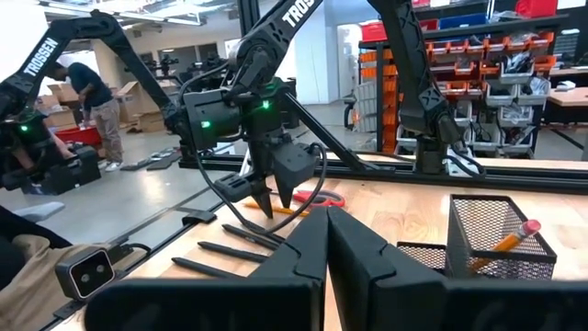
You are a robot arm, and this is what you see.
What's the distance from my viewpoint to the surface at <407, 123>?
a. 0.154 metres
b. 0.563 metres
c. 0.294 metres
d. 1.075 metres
b
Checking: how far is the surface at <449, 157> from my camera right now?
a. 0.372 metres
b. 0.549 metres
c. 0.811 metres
b
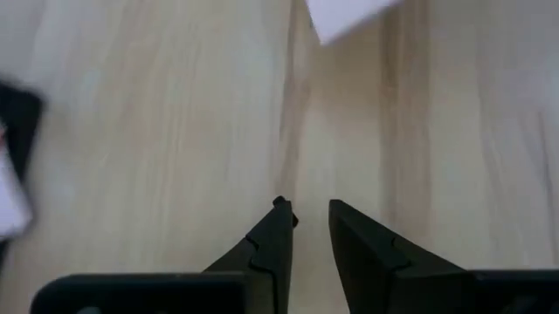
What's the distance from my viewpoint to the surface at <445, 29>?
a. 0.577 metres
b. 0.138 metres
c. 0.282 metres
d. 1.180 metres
b
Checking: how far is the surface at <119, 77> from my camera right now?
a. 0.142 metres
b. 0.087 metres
a
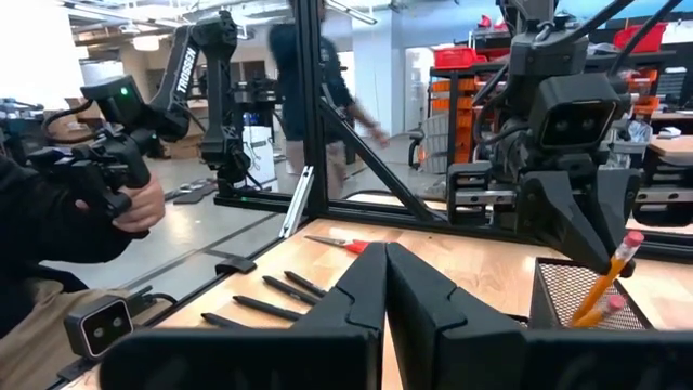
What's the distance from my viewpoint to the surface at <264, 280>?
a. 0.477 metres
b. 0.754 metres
a
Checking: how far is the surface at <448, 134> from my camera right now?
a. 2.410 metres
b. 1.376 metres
a
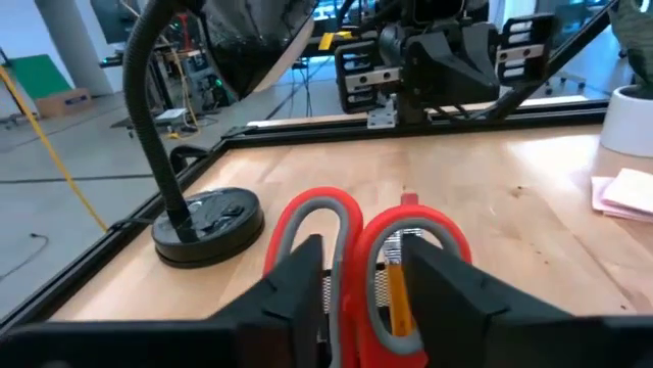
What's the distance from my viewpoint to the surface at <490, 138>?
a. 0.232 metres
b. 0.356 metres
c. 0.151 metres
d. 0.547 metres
d
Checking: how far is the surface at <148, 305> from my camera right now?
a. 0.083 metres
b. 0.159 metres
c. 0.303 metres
c
